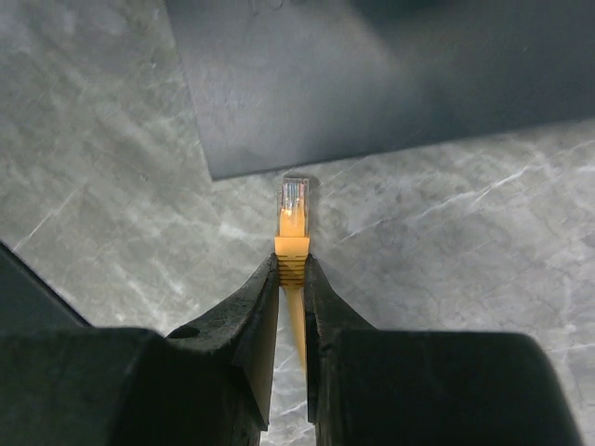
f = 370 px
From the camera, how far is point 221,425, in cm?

6.2 centimeters

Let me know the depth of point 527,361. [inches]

1.3 inches

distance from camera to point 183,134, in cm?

14.1 centimeters

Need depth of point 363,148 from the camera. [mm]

132 millimeters

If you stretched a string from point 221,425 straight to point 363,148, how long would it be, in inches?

3.9 inches

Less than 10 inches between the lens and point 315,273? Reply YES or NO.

YES

